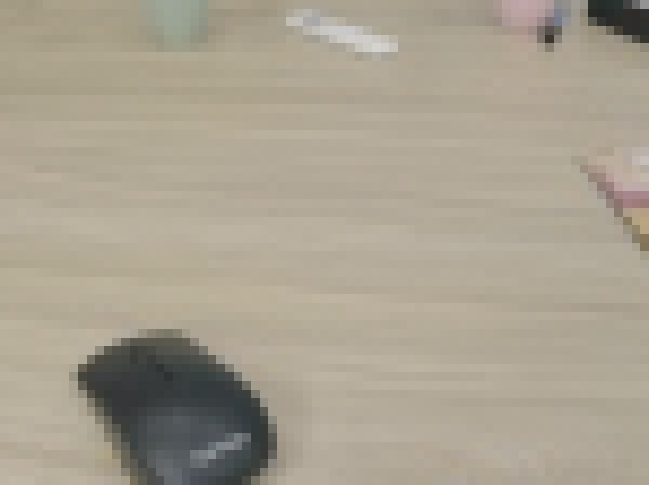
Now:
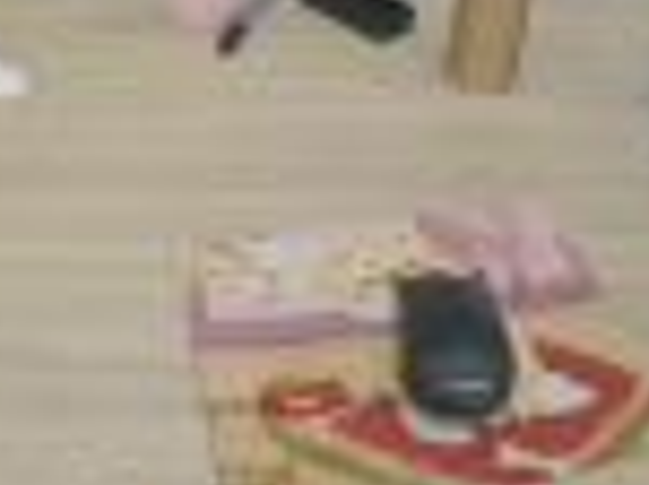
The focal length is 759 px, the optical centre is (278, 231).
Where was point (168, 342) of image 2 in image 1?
[590, 201]
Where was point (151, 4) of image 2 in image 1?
[470, 8]
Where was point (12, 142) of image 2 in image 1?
[398, 81]
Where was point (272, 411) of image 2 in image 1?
out of view
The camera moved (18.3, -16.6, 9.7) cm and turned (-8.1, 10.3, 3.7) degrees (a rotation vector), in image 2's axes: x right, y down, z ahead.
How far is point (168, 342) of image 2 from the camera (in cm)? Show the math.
Same point in image 1: (590, 201)
Lens distortion: too large to triangulate
Depth by eye ~ 42.0 cm
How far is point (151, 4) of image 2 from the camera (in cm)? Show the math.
Same point in image 1: (470, 8)
Lens distortion: too large to triangulate
Depth by eye ~ 76.1 cm
